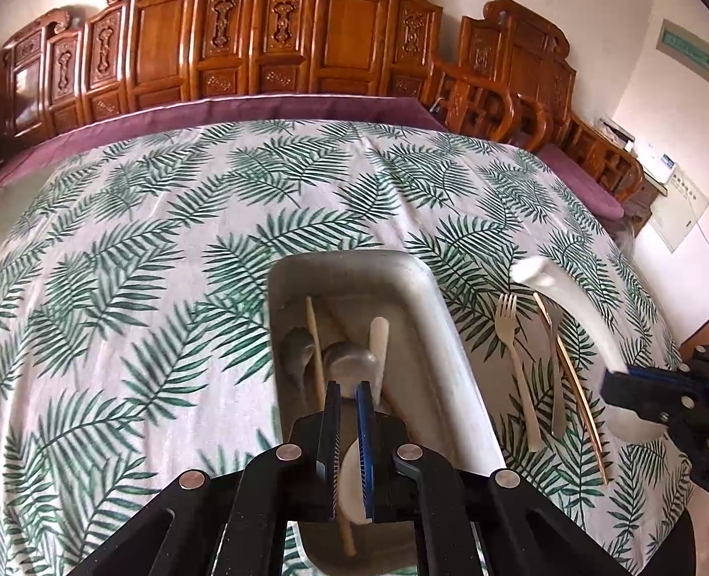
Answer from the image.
the point at (212, 306) camera depth: 10 inches
the point at (274, 466) depth: 3 inches
the point at (562, 158) z distance from camera: 42 inches
